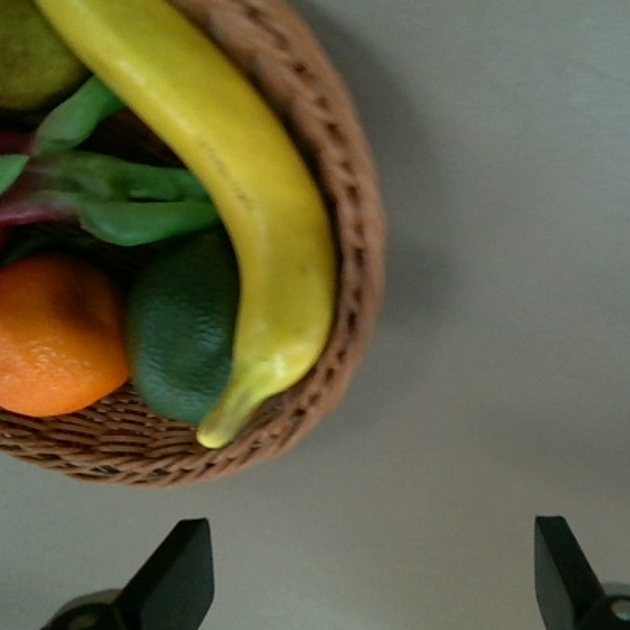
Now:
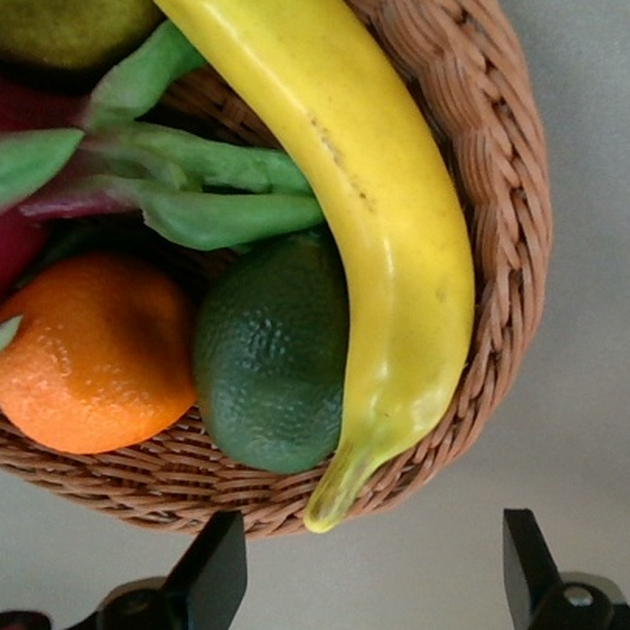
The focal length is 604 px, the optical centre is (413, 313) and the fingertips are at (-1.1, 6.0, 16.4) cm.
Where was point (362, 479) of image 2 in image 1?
[246, 408]
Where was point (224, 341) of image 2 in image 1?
[145, 314]
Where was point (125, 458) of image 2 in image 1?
[73, 425]
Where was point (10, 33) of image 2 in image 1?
out of view
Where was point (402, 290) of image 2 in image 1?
[274, 265]
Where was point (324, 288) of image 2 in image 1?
[222, 271]
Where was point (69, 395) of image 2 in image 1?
[22, 362]
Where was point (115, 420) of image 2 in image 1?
[61, 382]
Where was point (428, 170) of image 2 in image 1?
[293, 177]
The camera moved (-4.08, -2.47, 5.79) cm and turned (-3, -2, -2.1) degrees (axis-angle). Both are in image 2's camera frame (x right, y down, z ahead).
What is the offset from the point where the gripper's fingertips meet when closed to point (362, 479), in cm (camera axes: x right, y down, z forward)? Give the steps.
Match in image 1: (246, 408)
Lens distortion: small
With the camera's turn undone = (246, 408) rotated by (3, 2, 2.1) degrees = (267, 369)
Parallax in y = 369 - 479 = -110 px
Pixels from centre = 369 - 313 = 56 px
Depth = (focal length · move down - pixels from centre · move ahead) / parallax = (604 · (-2.47) - 56 · 5.79) / (-110) = (-1491.88 - 324.24) / (-110) = -1816.12 / (-110) = 16.5 cm
Right of the camera = (x - centre x) · depth / focal length = (362 - 413) · 16.5 / 604 = -1.4 cm
Down from the camera = (y - centre y) · depth / focal length = (479 - 313) · 16.5 / 604 = 4.5 cm
From the fingertips = (right, down, depth) - fingertips = (-1.4, 4.5, 16.5) - (-1.1, 6.0, 16.4) = (-0.3, -1.5, 0.1) cm
If I closed now, would that point be between the fingertips? maybe
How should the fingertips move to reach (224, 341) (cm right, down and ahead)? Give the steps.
Match in image 1: (145, 314)
Lens distortion: small
With the camera's turn undone = (145, 314) rotated by (3, 2, 2.1) degrees = (170, 273)
Parallax in y = 273 - 341 = -68 px
Pixels from centre = 273 - 313 = -40 px
Depth = (focal length · move down - pixels from centre · move ahead) / parallax = (604 · (-2.47) - (-40) · 5.79) / (-68) = (-1491.88 - (-231.6)) / (-68) = -1260.28 / (-68) = 18.5 cm
Right of the camera = (x - centre x) · depth / focal length = (224 - 413) · 18.5 / 604 = -5.8 cm
Down from the camera = (y - centre y) · depth / focal length = (341 - 313) · 18.5 / 604 = 0.9 cm
From the fingertips = (right, down, depth) - fingertips = (-5.8, 0.9, 18.5) - (-1.1, 6.0, 16.4) = (-4.7, -5.1, 2.1) cm
If I closed now, would that point be between the fingertips? no
